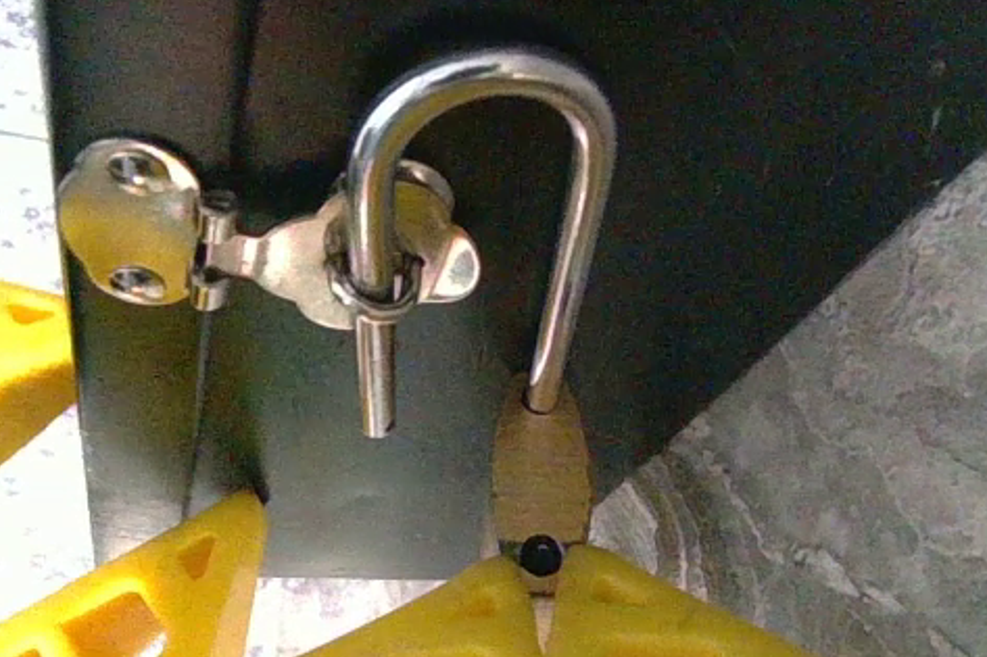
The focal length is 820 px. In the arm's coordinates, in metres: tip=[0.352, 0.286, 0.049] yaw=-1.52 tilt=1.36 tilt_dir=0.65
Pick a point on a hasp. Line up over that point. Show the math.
Hasp: at (259, 263)
Spot straight below the gripper: (773, 611)
Error right in the image ≈ 0.017 m (as if seen from straight overhead; perspective puts the point's pixel left of the landing spot)
Error up in the image ≈ 0.029 m
Image right, in the arm's axes = (cos(yaw), sin(yaw)) = (cos(-1.52), sin(-1.52)) = (0.051, -0.999)
Image up, in the arm's axes = (-sin(yaw), cos(yaw)) = (0.999, 0.051)
Move = error right × image right + error up × image up = 0.017 × (0.051, -0.999) + 0.029 × (0.999, 0.051) = (0.030, -0.016) m
Target = tip + move = (0.352, 0.286) + (0.030, -0.016) = (0.382, 0.270) m
Length of the move = √(0.030² + (-0.016)²) = 0.034 m
Lined up to begin with (within 0.02 m)? 0.034 ≥ 0.02, so no
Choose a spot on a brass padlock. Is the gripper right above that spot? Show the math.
Brass padlock: at (541, 457)
Spot straight below the gripper: (773, 611)
Error right in the image ≈ 0.001 m
Error up in the image ≈ 0.018 m
Image right, in the arm's axes = (cos(yaw), sin(yaw)) = (cos(-1.52), sin(-1.52)) = (0.051, -0.999)
Image up, in the arm's axes = (-sin(yaw), cos(yaw)) = (0.999, 0.051)
Move = error right × image right + error up × image up = 0.001 × (0.051, -0.999) + 0.018 × (0.999, 0.051) = (0.018, 0.000) m
Target = tip + move = (0.352, 0.286) + (0.018, 0.000) = (0.370, 0.286) m
Length of the move = √(0.018² + 0.000²) = 0.018 m
Lined up (within 0.02 m)? 0.018 < 0.02, so yes
